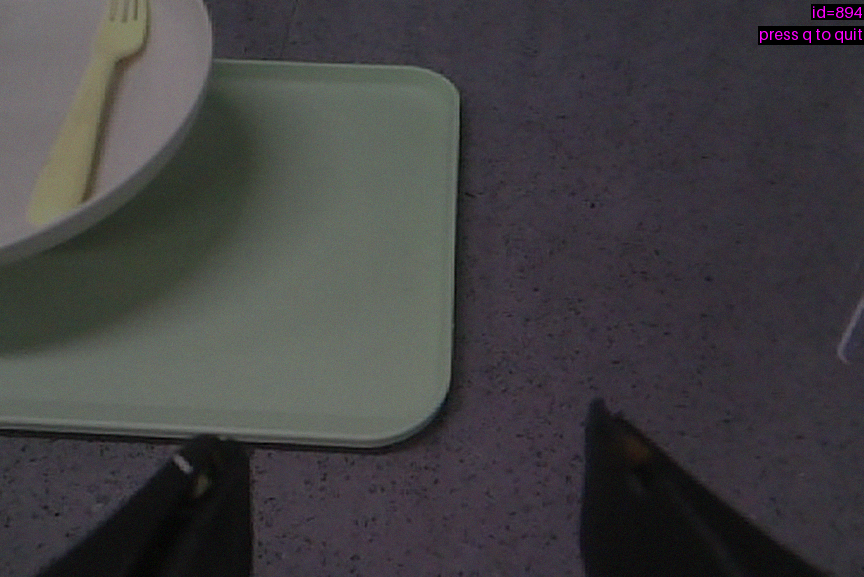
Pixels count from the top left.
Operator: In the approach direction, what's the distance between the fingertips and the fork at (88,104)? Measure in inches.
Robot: 13.6
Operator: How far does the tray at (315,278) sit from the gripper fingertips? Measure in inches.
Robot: 11.3
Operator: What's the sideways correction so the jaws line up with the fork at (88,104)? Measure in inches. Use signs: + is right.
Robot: -6.5
